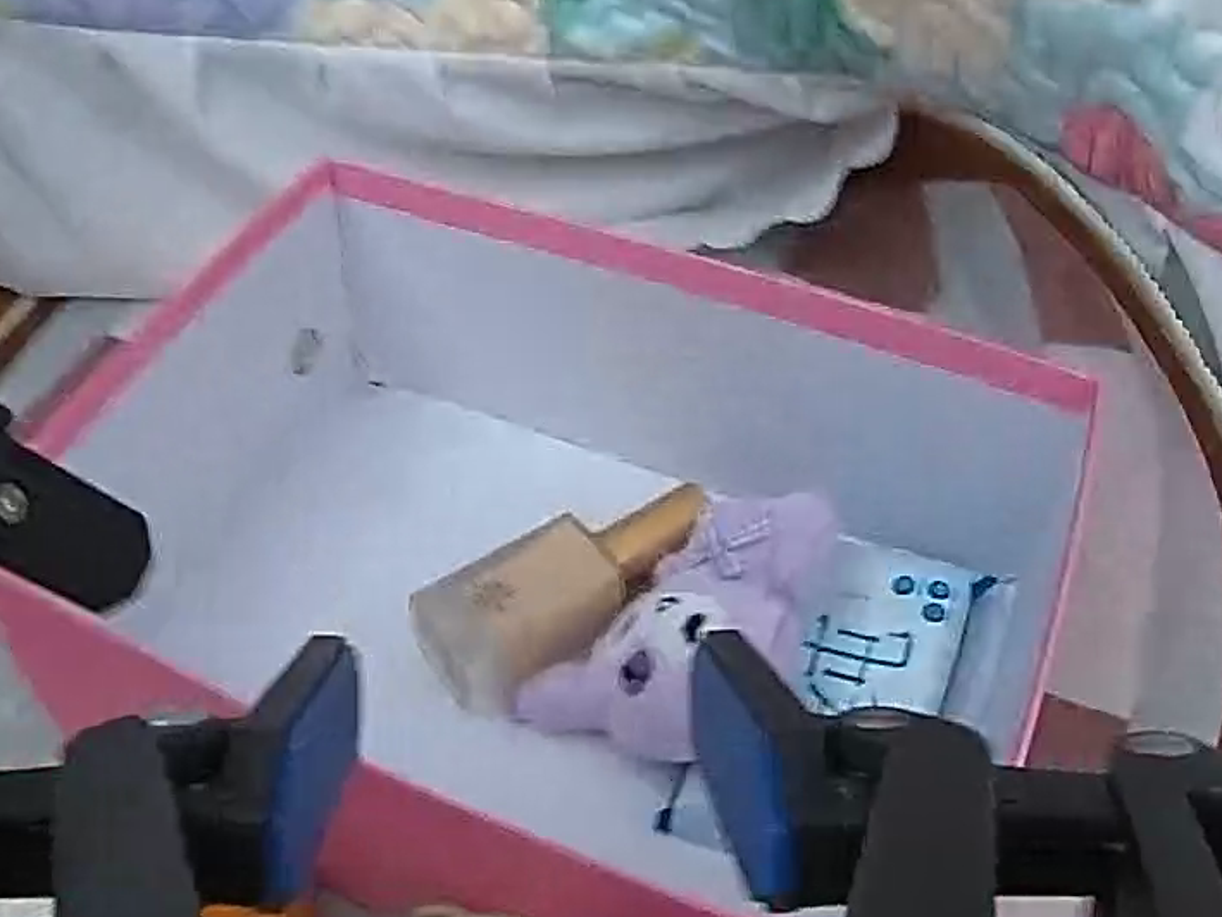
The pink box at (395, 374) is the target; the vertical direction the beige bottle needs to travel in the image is up.
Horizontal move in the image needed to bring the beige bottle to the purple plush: right.
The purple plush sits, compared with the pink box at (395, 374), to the right in the photo.
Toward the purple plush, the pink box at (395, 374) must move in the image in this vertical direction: down.
